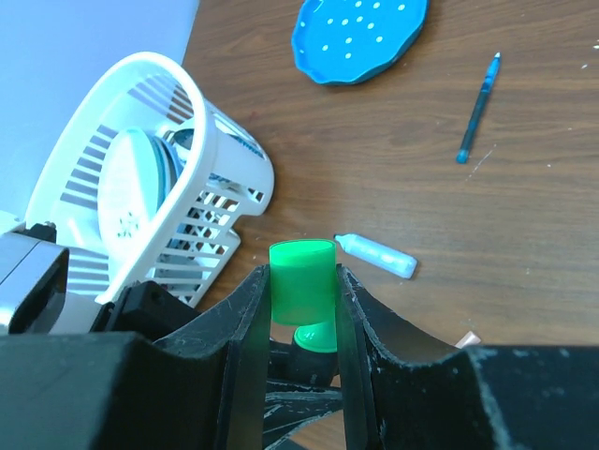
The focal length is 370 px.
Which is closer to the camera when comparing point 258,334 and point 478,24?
point 258,334

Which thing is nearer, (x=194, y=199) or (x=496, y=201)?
(x=496, y=201)

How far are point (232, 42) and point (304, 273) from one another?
0.626m

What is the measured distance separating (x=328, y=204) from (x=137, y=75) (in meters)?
0.333

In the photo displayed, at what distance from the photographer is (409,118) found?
0.422 m

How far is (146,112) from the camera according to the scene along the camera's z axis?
1.912 ft

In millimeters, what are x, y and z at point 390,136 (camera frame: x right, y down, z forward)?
(98, -110, 431)

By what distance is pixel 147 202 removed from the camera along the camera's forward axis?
1.708ft

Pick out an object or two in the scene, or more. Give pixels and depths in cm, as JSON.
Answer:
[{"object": "slim blue pen", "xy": [476, 108], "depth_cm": 37.4}, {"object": "green cap", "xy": [303, 280], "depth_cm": 13.6}]

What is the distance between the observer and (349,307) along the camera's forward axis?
10.0 cm

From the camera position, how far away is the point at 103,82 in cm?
53.0

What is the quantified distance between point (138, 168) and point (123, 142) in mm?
67

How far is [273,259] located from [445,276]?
27.3cm

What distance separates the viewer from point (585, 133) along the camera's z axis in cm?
32.3

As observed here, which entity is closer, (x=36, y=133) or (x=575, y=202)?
(x=575, y=202)

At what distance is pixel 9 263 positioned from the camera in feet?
0.424

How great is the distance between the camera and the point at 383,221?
41.3cm

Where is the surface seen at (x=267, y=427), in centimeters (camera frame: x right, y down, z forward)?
(-2.1, 10.6, 19.7)
